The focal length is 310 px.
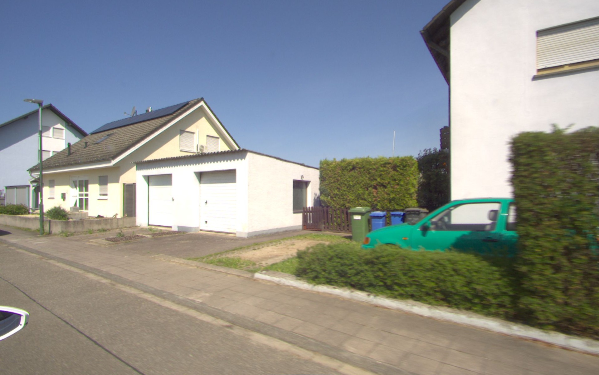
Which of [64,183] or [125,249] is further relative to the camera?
[64,183]

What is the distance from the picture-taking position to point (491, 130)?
28.5 ft

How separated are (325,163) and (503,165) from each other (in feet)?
19.7

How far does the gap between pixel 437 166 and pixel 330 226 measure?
5610mm

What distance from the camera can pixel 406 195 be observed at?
10.5 m

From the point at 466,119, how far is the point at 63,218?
1736 centimetres

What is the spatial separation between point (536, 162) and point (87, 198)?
22.1m

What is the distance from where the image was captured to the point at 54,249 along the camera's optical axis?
881cm

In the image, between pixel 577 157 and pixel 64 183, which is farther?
pixel 64 183

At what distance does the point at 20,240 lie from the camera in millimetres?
10647

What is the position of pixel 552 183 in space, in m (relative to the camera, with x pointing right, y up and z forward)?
(2.46, 0.09, 2.98)

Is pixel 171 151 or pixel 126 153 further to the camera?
pixel 171 151

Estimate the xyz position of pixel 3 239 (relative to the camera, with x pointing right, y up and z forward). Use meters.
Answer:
(-10.62, -1.58, 10.96)

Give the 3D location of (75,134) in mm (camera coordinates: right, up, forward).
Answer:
(-27506, 6895, 37511)

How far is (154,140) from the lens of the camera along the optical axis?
1779 centimetres

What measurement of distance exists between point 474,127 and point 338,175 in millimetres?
4833

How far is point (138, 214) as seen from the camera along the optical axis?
1434 cm

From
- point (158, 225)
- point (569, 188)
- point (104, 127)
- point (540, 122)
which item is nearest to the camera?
point (569, 188)

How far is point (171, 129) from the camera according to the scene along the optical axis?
18646mm

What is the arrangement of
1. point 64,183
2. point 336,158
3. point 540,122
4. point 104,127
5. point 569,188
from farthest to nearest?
point 104,127 > point 64,183 > point 336,158 > point 540,122 > point 569,188

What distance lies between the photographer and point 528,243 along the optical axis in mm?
3154

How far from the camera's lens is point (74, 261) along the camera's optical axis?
7.22 meters

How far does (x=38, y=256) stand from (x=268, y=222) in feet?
21.5
